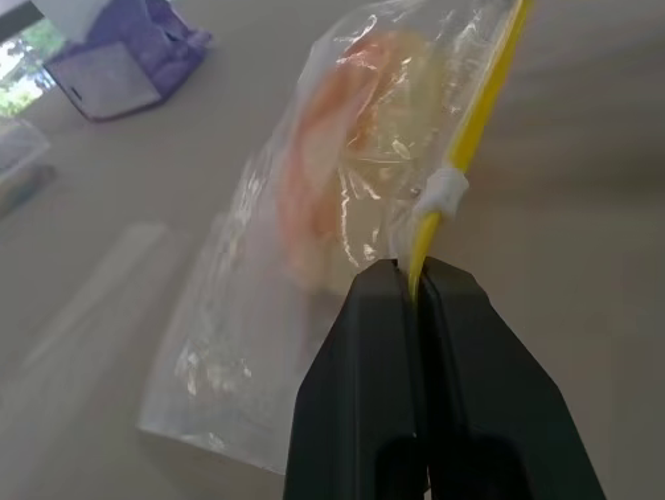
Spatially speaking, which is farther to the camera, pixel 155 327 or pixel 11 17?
pixel 11 17

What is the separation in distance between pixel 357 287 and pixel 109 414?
0.156 metres

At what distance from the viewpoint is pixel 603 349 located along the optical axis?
0.142 meters

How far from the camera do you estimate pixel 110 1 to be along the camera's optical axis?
1.466 feet

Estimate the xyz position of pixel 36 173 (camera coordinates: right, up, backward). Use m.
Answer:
(-0.228, 0.059, -0.411)

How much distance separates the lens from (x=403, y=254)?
87mm

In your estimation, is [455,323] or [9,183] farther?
[9,183]

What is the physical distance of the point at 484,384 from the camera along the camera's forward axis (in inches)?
2.48

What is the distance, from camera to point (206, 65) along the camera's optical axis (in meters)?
0.479

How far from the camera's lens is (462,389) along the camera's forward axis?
2.45 inches

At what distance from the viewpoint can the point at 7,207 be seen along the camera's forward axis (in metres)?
0.398

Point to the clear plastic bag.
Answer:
(332,218)

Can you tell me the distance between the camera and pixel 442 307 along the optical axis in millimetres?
74

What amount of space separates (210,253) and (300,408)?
0.190m

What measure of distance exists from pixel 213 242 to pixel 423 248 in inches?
7.21

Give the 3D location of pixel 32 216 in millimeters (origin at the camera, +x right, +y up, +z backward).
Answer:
(-213, 24, -379)

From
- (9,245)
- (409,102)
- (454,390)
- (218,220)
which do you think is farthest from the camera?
(9,245)

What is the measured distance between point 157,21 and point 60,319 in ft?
0.984
